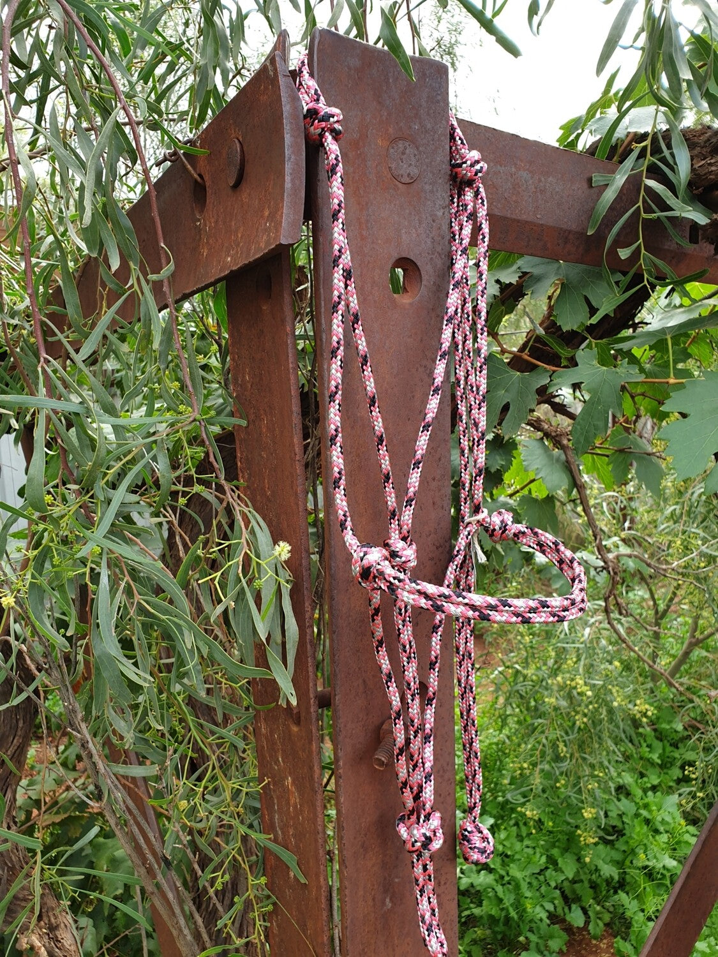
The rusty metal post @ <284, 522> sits 63.6cm from the camera.
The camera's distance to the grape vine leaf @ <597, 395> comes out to 88.3cm.
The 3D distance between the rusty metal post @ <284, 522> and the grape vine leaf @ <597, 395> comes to 37.6cm.
